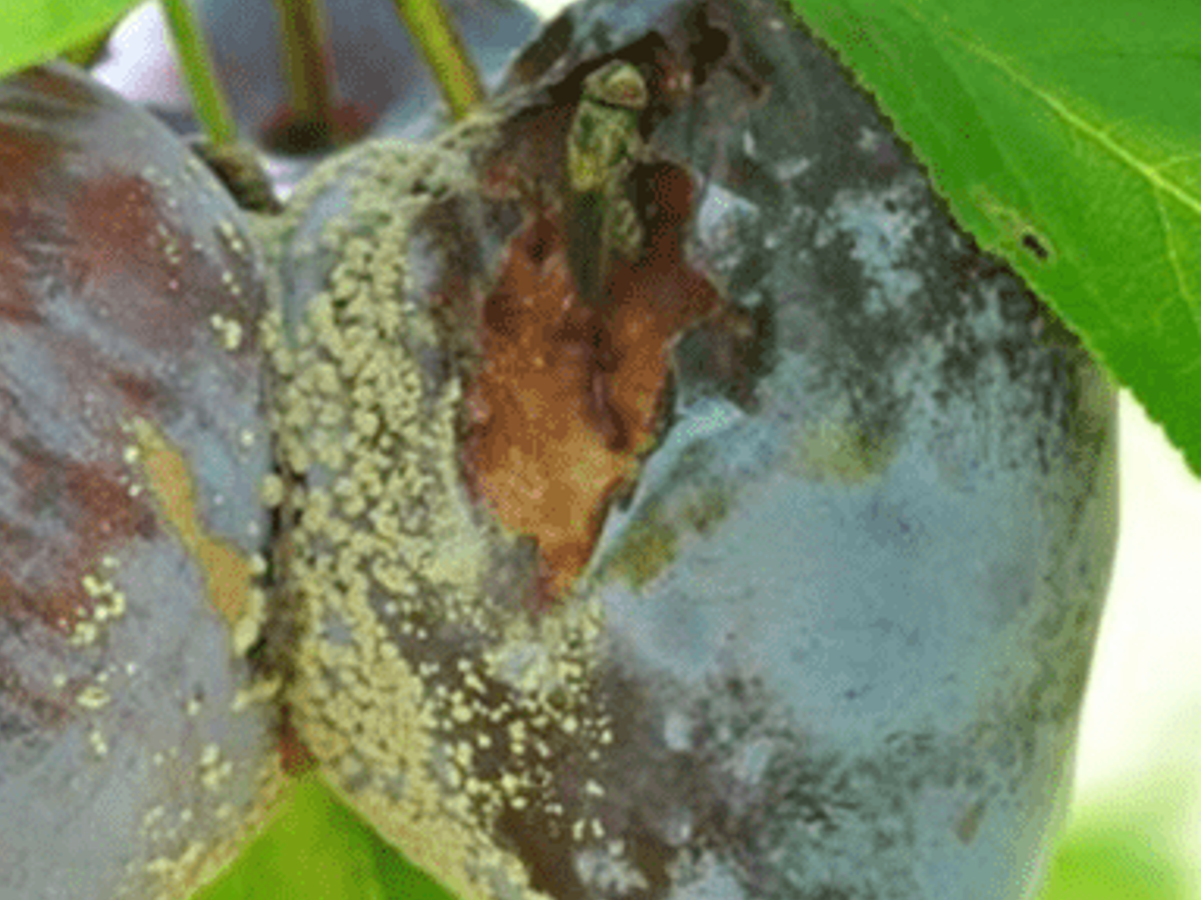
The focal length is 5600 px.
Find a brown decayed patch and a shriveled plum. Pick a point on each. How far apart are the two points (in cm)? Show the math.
Brown decayed patch: at (575, 381), depth: about 22.9 cm
Shriveled plum: at (688, 531), depth: about 22.5 cm
Offset across the image: about 0.8 cm
Depth offset = 22.9 - 22.5 = 0.4 cm
Straight-line distance = sqrt(offset across the image^2 + depth offset^2) = sqrt(0.8^2 + 0.4^2) = 0.9 cm
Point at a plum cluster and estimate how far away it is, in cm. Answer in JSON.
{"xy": [211, 550], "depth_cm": 22.8}
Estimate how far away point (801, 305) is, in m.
0.225
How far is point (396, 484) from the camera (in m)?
0.232
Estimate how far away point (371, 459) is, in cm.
23.2
